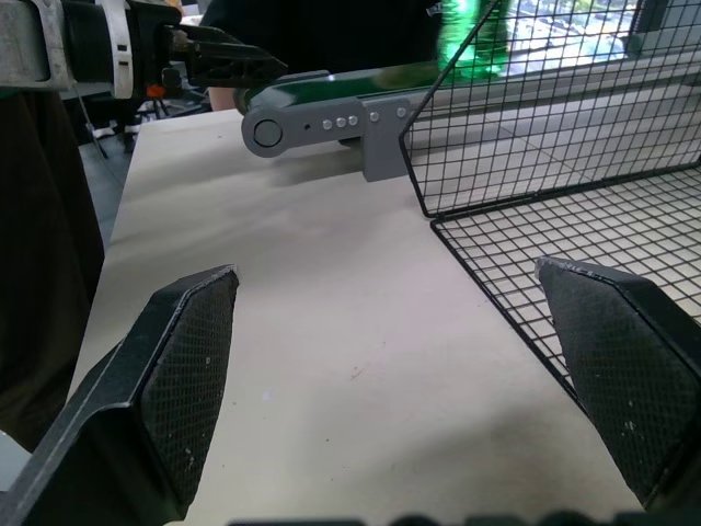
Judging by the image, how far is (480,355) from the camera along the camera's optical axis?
0.217 metres

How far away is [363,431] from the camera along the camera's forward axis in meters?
0.186

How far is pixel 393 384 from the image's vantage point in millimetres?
206

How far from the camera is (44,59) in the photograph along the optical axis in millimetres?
241

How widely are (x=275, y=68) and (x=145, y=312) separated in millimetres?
284

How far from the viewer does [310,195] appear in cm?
37.5

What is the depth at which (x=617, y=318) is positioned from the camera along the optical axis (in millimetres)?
74

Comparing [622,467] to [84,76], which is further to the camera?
[84,76]

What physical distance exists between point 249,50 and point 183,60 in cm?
4.7

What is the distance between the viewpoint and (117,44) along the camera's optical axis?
254mm

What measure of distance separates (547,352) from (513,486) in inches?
3.02

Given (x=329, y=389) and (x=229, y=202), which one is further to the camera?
(x=229, y=202)

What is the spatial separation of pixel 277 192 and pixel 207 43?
13.7 centimetres

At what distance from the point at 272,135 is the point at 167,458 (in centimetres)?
30.7

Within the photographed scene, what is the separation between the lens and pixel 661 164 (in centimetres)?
36.9

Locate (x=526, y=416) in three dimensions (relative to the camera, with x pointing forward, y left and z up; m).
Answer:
(0.186, -0.079, -0.068)

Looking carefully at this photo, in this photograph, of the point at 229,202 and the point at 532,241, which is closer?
the point at 532,241

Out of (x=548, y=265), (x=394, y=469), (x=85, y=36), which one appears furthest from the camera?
(x=85, y=36)

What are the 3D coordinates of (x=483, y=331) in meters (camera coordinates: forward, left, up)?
(0.231, -0.075, -0.037)

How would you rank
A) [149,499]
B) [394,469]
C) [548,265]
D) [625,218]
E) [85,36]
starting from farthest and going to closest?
[625,218] → [85,36] → [394,469] → [548,265] → [149,499]

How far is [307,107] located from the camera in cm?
33.8

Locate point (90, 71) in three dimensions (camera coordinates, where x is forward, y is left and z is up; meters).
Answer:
(0.256, 0.154, 0.115)
